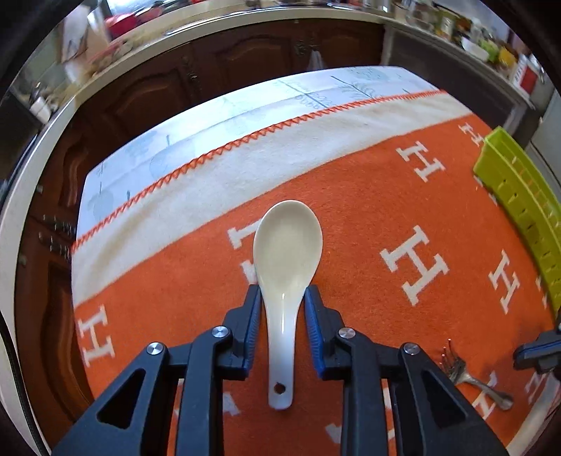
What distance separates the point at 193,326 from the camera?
124 millimetres

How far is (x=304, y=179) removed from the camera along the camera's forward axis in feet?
0.553

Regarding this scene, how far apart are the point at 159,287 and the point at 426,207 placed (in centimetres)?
22.1

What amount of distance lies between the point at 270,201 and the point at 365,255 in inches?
3.14

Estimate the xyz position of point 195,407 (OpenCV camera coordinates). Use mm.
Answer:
(-22, 45, 41)

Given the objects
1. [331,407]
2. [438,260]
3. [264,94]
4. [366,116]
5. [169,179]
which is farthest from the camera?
[264,94]

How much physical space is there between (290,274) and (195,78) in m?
0.630

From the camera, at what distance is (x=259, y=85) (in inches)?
10.47

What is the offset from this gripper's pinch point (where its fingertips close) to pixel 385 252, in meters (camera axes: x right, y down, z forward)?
(0.074, -0.025, 0.006)

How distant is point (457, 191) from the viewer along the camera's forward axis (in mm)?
155

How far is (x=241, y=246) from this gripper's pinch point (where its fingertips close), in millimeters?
42

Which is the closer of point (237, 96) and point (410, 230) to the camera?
point (410, 230)

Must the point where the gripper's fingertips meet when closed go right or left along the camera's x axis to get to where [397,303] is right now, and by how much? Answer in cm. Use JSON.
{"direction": "right", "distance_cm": 7.7}

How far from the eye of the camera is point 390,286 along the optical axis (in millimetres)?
126

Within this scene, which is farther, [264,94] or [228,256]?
[264,94]

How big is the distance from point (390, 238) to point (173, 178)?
0.195 meters

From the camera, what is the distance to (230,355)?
0.069m

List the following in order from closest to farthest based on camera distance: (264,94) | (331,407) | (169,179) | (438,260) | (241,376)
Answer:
(241,376), (331,407), (438,260), (169,179), (264,94)

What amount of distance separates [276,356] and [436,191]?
0.188 metres

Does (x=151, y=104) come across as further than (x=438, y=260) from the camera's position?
Yes

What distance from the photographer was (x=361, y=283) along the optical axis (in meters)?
0.129

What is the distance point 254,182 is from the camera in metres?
0.171

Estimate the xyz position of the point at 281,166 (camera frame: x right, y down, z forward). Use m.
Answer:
(0.001, -0.061, 0.177)

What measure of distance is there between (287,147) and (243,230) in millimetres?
92

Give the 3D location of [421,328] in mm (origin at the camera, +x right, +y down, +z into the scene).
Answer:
(94, 60, 111)

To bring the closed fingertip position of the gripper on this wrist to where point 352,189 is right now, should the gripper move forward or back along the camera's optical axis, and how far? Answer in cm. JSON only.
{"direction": "forward", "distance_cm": 3.1}

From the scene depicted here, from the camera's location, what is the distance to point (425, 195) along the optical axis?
0.508ft
